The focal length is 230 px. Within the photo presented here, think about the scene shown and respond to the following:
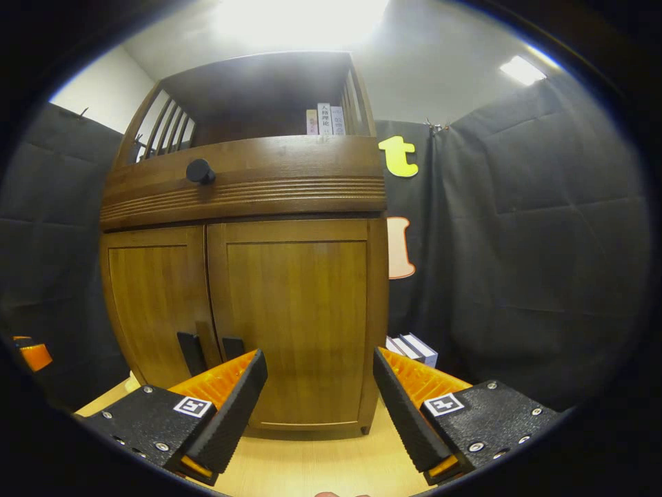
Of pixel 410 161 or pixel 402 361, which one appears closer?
pixel 402 361

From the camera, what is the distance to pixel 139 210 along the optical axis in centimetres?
28.5

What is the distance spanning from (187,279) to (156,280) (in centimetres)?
7.3

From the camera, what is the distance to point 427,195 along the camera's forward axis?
3.515ft

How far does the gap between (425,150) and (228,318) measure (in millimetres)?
1287

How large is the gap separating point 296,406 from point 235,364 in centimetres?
34.3

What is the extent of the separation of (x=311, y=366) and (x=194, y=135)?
0.974 metres

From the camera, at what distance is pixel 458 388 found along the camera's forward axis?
2.83 inches

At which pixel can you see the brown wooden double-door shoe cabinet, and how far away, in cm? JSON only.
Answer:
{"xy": [243, 304], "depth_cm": 30.8}

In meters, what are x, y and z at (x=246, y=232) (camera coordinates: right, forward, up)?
(-0.124, 0.307, 0.026)

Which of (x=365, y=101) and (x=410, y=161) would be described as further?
(x=410, y=161)

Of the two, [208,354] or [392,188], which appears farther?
[392,188]

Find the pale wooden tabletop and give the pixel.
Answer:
(318, 463)

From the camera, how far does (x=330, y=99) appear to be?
0.598 m

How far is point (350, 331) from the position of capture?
327 millimetres

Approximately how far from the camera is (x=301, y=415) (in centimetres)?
32.9

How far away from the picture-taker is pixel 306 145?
1.056ft

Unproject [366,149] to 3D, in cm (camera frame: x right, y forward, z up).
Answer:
(6.0, 33.0, 18.6)

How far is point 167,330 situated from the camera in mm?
293
